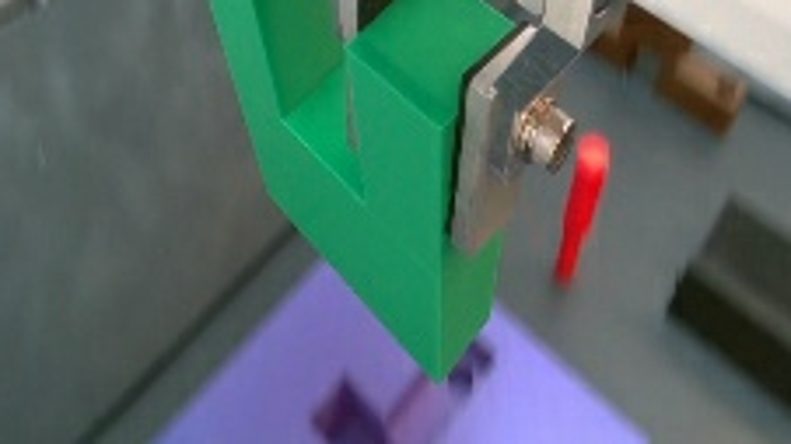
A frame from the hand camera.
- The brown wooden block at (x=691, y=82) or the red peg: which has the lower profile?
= brown wooden block
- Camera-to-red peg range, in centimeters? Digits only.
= 38.0
